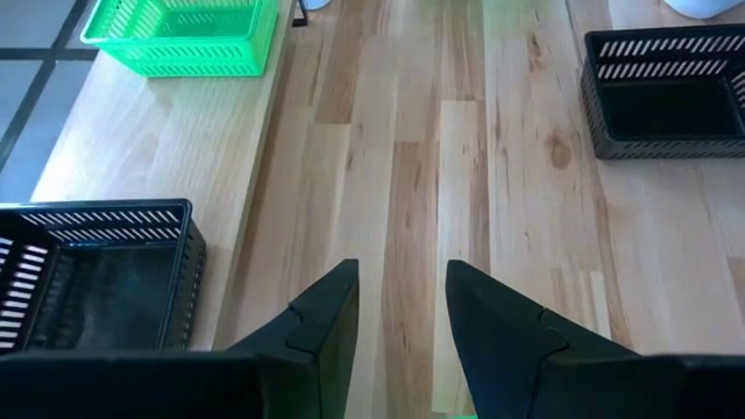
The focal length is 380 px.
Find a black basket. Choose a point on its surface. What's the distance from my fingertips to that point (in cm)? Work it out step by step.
Where the fingertips would meet: pixel (410, 279), depth ≈ 11.0 cm
Black basket: pixel (664, 75), depth ≈ 35.2 cm
Forward = object depth − fingertip depth = 35.2 − 11.0 = 24.2 cm
Right of the fingertips ≈ 26.3 cm
Down from the fingertips ≈ -15.0 cm
Total distance = √(forward² + right² + down²) = √(24.2² + 26.3² + (-15.0)²) = 38.8 cm
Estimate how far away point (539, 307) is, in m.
0.075
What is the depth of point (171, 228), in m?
0.285
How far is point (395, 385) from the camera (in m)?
0.284
